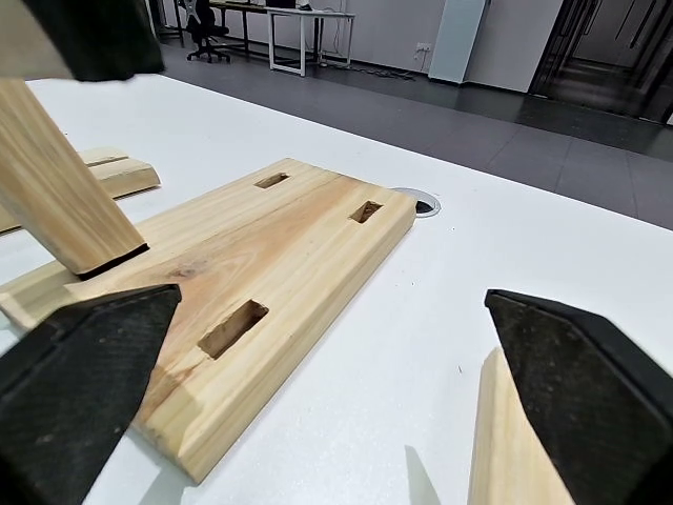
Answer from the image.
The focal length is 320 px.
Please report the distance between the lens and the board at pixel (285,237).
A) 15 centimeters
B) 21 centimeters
B) 21 centimeters
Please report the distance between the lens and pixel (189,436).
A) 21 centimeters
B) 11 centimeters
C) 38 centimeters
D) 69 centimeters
B) 11 centimeters
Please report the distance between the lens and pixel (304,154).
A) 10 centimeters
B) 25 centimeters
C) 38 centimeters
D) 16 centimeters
C) 38 centimeters
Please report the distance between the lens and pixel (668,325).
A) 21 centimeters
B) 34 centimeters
A) 21 centimeters
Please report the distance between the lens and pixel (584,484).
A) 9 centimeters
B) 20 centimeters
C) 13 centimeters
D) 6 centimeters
D) 6 centimeters
